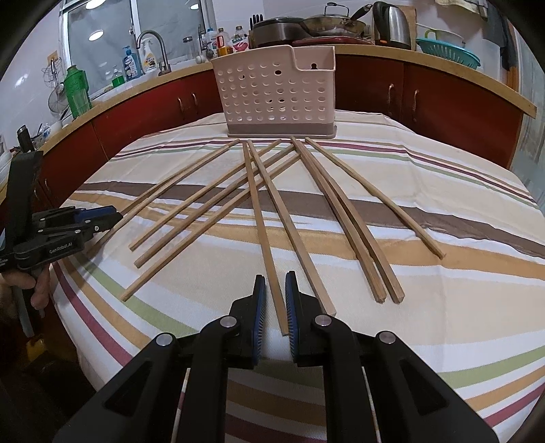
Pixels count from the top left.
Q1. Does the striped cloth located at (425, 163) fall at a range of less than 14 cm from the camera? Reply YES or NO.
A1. NO

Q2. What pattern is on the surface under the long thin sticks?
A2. Multicoloured stripes

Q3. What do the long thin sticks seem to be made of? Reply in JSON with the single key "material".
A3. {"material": "wood"}

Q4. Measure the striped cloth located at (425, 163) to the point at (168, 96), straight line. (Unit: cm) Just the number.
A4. 88.6

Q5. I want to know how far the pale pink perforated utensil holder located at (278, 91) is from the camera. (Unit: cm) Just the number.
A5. 25.2

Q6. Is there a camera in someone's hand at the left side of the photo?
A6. Yes, a hand at the left side is holding a black camera.

